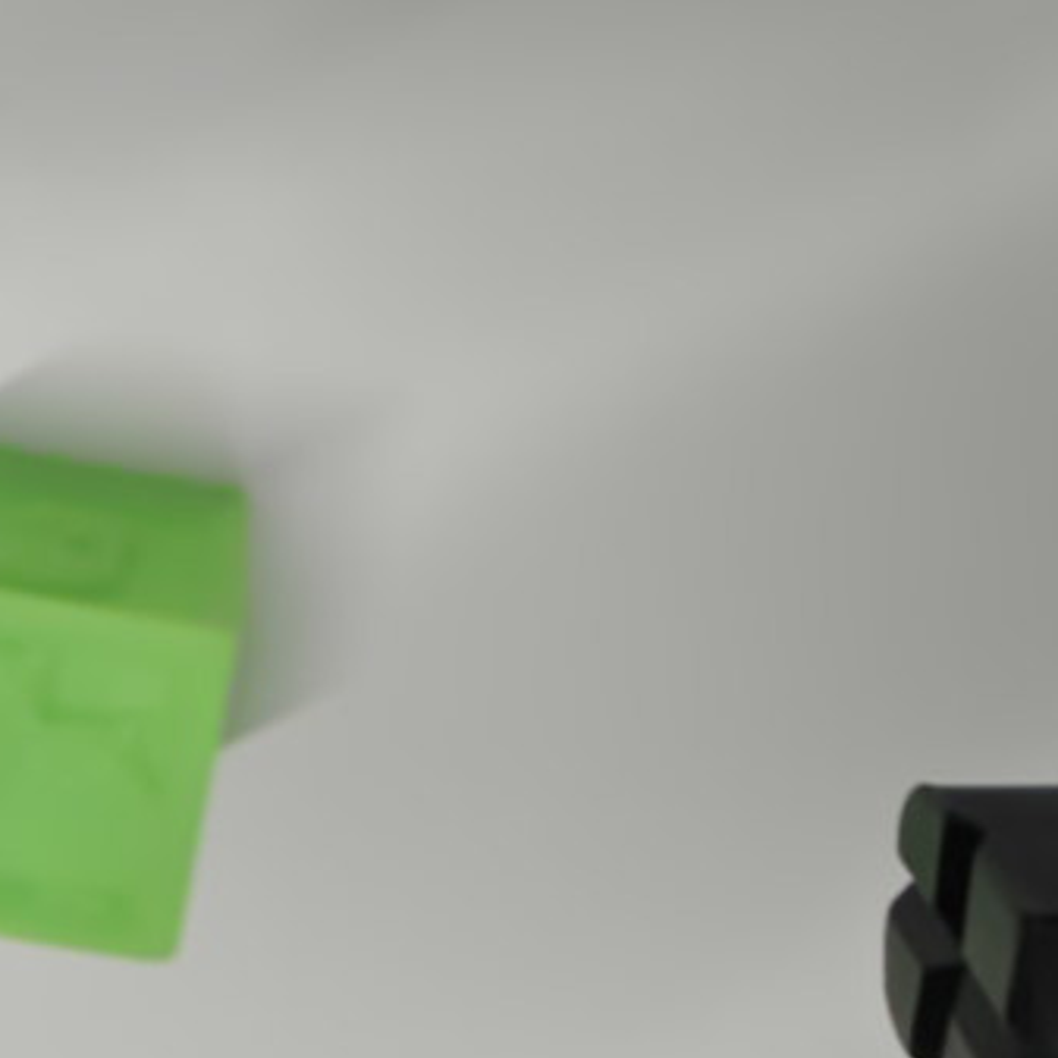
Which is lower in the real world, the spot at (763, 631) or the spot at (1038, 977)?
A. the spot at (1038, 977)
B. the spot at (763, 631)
B
